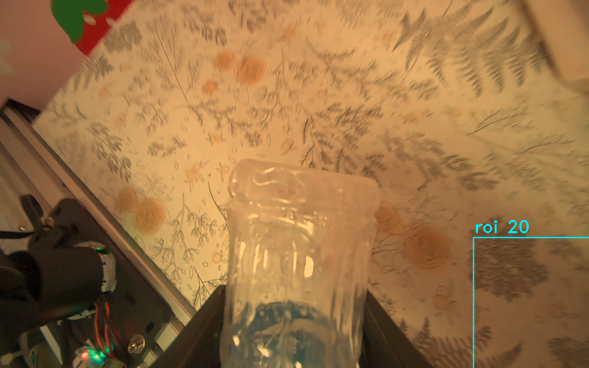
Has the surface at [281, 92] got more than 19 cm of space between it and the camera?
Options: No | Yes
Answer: Yes
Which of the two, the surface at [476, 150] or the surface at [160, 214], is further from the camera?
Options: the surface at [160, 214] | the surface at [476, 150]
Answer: the surface at [160, 214]
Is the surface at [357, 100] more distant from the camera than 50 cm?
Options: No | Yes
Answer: No
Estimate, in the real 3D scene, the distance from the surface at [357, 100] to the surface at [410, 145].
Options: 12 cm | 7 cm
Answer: 7 cm
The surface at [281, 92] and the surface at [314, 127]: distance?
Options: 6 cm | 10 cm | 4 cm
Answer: 6 cm
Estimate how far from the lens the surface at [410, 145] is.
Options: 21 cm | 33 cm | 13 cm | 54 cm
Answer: 21 cm
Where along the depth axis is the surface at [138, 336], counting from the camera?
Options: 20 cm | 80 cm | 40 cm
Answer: 20 cm
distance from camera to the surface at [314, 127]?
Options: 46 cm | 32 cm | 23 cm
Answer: 23 cm
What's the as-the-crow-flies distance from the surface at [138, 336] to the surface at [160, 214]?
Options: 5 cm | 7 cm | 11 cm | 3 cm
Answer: 11 cm
